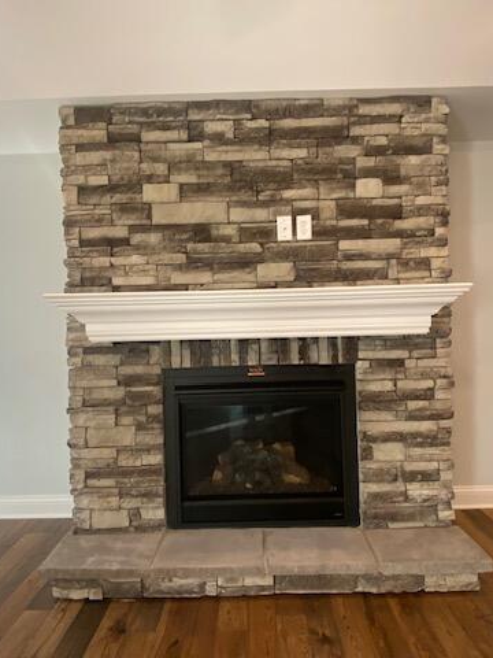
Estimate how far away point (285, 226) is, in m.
2.686
